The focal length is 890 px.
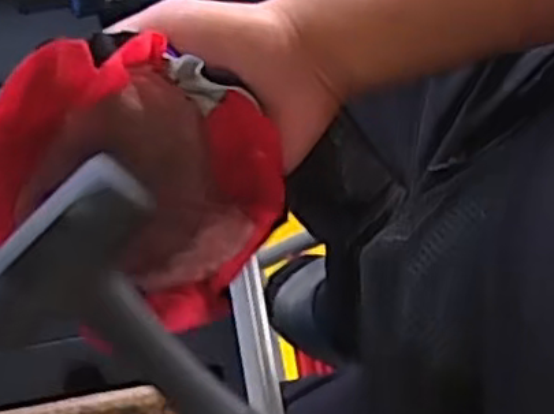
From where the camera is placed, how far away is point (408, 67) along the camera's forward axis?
1.420 ft

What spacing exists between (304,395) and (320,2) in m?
0.487

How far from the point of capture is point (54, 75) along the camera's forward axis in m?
0.393

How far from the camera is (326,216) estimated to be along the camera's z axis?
787mm

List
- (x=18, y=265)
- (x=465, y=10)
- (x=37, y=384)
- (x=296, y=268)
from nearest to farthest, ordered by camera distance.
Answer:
(x=18, y=265) < (x=465, y=10) < (x=37, y=384) < (x=296, y=268)

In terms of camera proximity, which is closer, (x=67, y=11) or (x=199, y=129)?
(x=199, y=129)

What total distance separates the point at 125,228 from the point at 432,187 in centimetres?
19.7

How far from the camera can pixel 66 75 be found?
1.292ft

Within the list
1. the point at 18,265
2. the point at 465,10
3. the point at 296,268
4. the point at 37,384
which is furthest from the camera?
the point at 296,268

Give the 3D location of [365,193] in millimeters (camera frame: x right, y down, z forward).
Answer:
(75, -12, 750)

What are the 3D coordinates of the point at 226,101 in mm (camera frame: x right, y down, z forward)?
(-24, -50, 420)

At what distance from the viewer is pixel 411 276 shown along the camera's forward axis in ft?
1.437

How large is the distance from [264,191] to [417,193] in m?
0.112

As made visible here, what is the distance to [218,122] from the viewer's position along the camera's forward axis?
42.3cm

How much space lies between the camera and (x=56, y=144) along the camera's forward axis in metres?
0.408

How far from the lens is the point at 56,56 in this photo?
39.2 cm

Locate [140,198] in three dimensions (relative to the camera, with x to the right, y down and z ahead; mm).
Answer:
(-57, -3, 373)

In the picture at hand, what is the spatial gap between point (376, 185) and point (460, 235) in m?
0.321

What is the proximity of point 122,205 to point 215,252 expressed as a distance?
74 millimetres

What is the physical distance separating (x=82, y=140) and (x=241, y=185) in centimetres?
7.9

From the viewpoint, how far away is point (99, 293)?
36.7cm

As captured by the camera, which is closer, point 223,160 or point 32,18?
point 223,160

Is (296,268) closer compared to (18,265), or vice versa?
(18,265)
